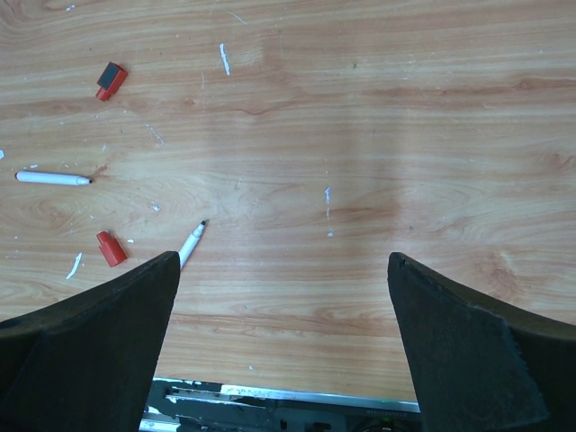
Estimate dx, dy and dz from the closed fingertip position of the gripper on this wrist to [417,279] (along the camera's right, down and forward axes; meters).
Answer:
(0.051, 0.003, -0.031)

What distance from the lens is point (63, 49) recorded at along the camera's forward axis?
32.1cm

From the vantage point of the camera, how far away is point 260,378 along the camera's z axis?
0.32 metres

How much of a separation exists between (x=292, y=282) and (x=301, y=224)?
0.05 m

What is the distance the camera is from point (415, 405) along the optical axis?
0.980 ft

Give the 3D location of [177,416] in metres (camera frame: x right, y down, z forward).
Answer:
(-0.108, 0.203, 0.347)

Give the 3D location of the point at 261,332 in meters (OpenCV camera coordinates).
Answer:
(-0.022, 0.108, 0.317)

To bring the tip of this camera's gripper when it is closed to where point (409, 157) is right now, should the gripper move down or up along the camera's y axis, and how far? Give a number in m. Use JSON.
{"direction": "up", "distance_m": 0.064}

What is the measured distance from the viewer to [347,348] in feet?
0.99

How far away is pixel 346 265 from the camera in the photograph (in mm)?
294

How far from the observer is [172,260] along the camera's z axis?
14.3cm

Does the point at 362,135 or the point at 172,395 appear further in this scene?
the point at 172,395

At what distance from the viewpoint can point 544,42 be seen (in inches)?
9.72

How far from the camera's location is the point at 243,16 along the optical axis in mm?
285

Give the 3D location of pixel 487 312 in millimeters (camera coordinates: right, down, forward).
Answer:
(49, 24, 84)

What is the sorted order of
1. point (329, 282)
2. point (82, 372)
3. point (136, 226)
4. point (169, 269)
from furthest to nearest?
1. point (136, 226)
2. point (329, 282)
3. point (169, 269)
4. point (82, 372)

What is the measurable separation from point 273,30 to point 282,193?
132 mm

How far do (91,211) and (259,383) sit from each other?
0.23 m

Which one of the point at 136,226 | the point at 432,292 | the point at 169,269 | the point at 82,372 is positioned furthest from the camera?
the point at 136,226

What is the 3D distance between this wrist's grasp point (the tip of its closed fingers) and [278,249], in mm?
156

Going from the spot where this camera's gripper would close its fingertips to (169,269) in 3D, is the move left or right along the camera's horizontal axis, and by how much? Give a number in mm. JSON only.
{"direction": "left", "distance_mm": 40}

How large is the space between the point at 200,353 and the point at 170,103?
9.13 inches

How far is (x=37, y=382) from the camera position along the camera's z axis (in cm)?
6.6

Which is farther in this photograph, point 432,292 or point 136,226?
point 136,226

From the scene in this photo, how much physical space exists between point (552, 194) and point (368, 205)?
0.13m

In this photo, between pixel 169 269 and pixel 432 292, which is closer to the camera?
pixel 432 292

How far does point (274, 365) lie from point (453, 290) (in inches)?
10.02
